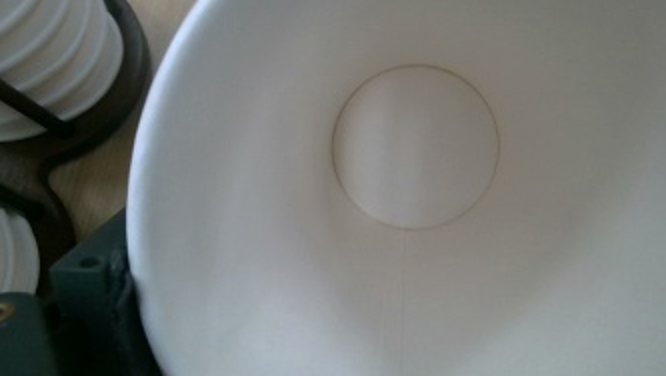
What's the camera depth reading for pixel [101, 179]?
A) 8.1 in B) 4.7 in C) 14.0 in D) 2.7 in
A
Hey, which is nearer the camera, pixel [65, 277] or pixel [17, 209]?
A) pixel [17, 209] B) pixel [65, 277]
B
Work out how far pixel [55, 253] is from the camera's viewpoint.
A) 3.7 in B) 14.1 in C) 27.3 in D) 7.2 in
D
